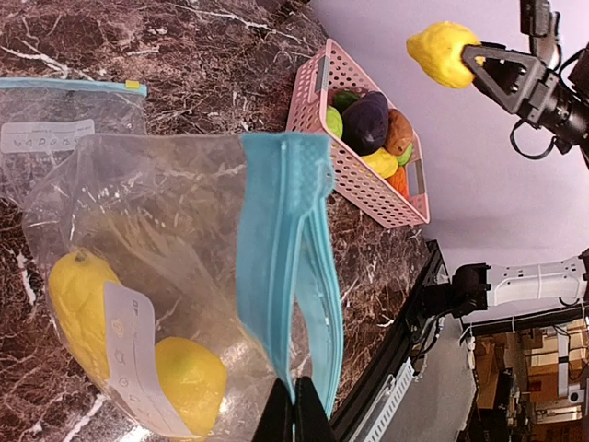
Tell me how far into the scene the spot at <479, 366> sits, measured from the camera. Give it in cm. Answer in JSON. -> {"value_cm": 265.9}
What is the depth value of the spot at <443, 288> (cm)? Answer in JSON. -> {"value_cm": 55.4}
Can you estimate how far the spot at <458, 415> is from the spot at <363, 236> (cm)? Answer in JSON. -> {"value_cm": 62.7}
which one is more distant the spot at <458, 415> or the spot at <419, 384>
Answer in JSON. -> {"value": "spot at <458, 415>"}
